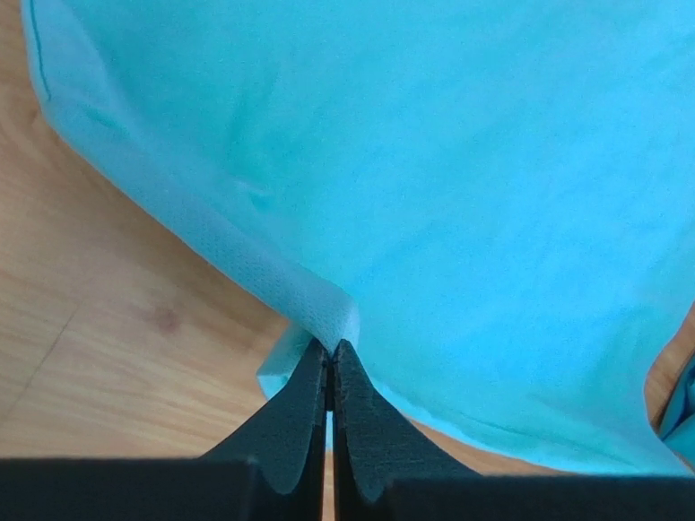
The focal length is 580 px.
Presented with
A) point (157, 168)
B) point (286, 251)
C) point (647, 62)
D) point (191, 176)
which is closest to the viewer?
point (157, 168)

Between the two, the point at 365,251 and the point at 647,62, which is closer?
the point at 365,251

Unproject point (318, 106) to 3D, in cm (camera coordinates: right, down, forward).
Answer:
(-1.5, -7.7, 29.3)

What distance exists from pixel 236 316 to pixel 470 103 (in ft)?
0.60

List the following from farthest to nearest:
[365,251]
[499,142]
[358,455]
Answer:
[499,142] → [365,251] → [358,455]

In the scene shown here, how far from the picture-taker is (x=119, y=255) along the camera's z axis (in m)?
0.26

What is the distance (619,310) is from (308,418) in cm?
46.3

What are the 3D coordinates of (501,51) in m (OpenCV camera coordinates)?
(0.090, -0.122, 0.346)

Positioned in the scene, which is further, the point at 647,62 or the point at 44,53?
the point at 647,62

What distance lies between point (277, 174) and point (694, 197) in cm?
39.7

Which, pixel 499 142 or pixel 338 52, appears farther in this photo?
pixel 499 142

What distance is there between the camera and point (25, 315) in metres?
0.24

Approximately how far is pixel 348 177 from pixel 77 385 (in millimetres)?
170

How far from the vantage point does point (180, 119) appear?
25.7cm

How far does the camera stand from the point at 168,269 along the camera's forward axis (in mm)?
274

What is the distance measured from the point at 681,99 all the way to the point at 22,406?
48.8 centimetres

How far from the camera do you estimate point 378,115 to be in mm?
314

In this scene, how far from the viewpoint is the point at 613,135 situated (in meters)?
0.42

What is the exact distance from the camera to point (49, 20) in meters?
0.22

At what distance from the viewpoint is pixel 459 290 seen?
38.4cm

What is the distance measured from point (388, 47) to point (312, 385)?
23.9 centimetres

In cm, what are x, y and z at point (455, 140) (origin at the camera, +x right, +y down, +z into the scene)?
(6.3, -7.1, 34.7)

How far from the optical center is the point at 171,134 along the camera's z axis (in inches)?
10.10
